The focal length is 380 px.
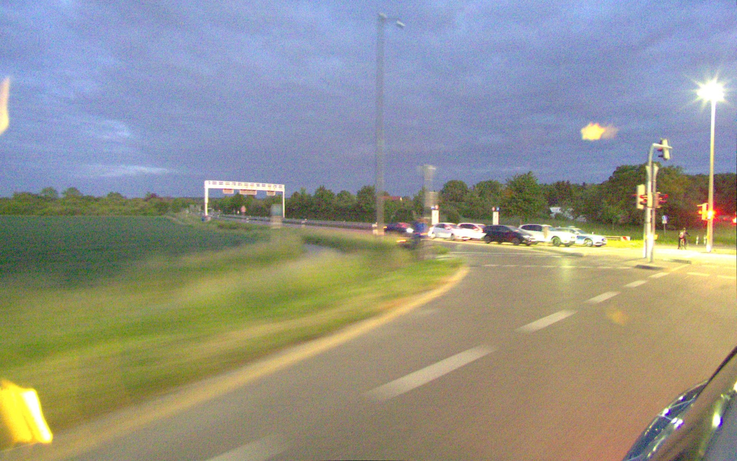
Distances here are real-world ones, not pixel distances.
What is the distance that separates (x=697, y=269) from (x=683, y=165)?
56.1 metres

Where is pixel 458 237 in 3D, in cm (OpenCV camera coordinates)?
(824, 94, 3321)

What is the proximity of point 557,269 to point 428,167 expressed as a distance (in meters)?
6.54

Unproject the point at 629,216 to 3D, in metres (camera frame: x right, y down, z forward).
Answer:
(41.87, -1.51, 60.05)

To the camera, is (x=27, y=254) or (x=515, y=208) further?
(x=515, y=208)

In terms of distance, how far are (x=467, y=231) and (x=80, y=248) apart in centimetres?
2798

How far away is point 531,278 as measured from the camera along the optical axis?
10.6 meters

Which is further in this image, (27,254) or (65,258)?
(27,254)

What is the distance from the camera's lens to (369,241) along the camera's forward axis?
2045cm

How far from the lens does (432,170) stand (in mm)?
16616

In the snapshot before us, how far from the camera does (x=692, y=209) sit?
5315 cm

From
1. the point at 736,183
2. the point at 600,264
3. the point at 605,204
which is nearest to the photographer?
the point at 600,264

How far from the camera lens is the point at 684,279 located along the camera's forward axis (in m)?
10.7

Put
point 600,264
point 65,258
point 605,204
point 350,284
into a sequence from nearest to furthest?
point 350,284 → point 600,264 → point 65,258 → point 605,204

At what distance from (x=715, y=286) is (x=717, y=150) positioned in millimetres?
25015

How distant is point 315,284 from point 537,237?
88.5 feet

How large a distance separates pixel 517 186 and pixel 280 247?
5057 centimetres

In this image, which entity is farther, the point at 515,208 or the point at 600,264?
the point at 515,208

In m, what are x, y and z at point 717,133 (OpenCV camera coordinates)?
(25.35, -6.35, 27.29)

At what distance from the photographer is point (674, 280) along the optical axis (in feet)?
34.7

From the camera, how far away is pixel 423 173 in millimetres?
16598

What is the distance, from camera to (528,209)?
59104 millimetres

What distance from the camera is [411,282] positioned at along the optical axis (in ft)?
26.7
